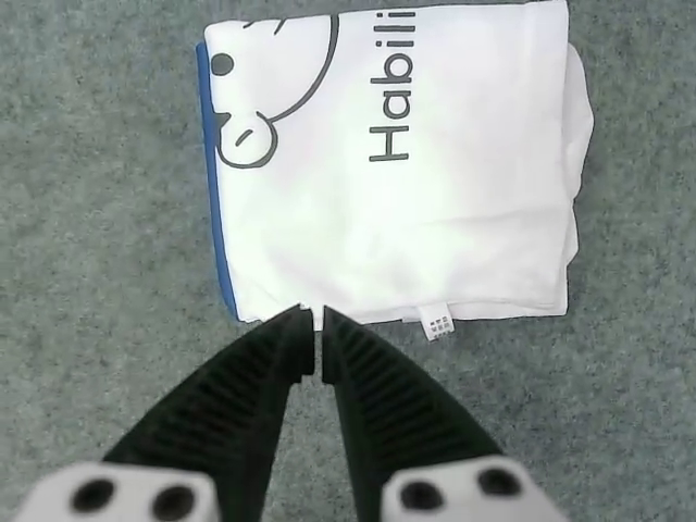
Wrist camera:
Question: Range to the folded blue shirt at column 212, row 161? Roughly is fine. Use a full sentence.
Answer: Looking through the camera, the folded blue shirt at column 212, row 161 is about 9 in away.

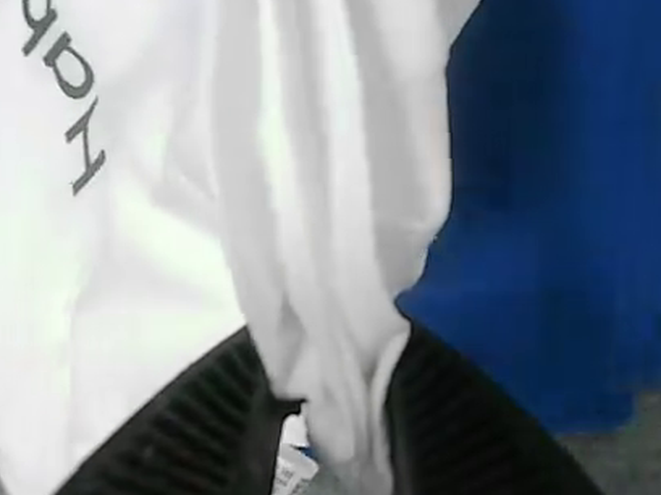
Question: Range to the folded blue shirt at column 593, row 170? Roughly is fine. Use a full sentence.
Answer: Looking through the camera, the folded blue shirt at column 593, row 170 is about 8 in away.

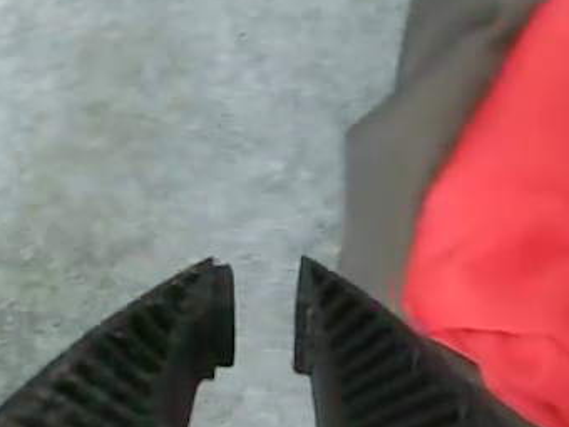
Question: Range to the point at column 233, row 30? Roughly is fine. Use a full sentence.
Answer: Looking through the camera, the point at column 233, row 30 is about 10 in away.

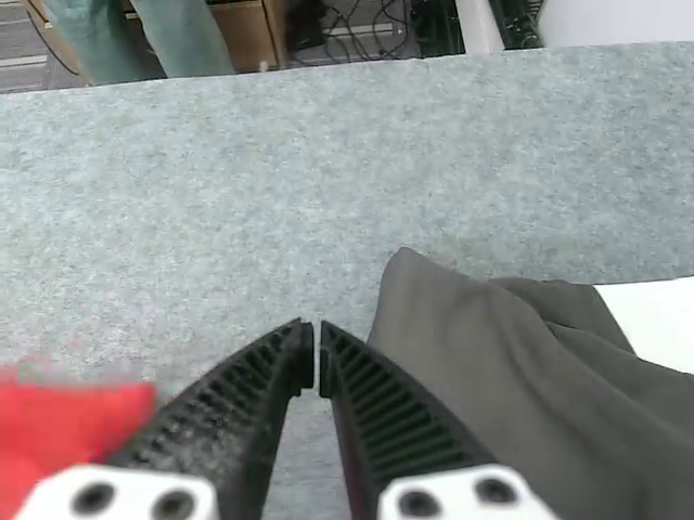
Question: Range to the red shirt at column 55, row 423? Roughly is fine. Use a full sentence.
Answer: Looking through the camera, the red shirt at column 55, row 423 is about 12 in away.

